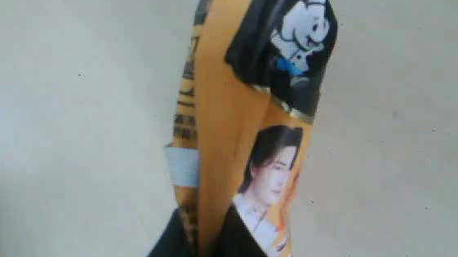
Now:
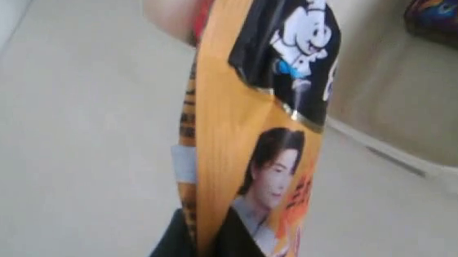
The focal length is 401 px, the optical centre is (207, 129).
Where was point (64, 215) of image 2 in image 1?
[15, 65]
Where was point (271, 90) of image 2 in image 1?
moved
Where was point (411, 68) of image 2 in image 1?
out of view
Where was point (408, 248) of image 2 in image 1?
out of view
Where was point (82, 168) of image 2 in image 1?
out of view
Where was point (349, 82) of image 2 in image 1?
out of view
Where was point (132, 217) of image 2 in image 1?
[109, 83]
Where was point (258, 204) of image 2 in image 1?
moved
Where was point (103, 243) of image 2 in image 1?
[69, 115]
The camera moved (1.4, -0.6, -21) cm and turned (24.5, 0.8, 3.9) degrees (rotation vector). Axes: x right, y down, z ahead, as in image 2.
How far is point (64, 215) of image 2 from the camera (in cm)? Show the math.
In image 1: (15, 65)
Lens distortion: small
Corrected for the turn = (15, 65) rotated by (-24.5, -0.8, -3.9) degrees = (4, 254)
Parallax in x = 4 − 64 = -60 px
Pixels from centre = 4 − 207 = -203 px
Depth = (focal length × move right − pixels from centre × move ahead) ÷ parallax = (401 × 1.4 − (-203) × (-21)) ÷ (-60) = (561.4 − 4263) ÷ (-60) = -3701.6 ÷ (-60) = 61.7 cm
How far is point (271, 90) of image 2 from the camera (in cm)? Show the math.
In image 1: it moved, so can't triangulate
Depth ≈ 11.1 cm
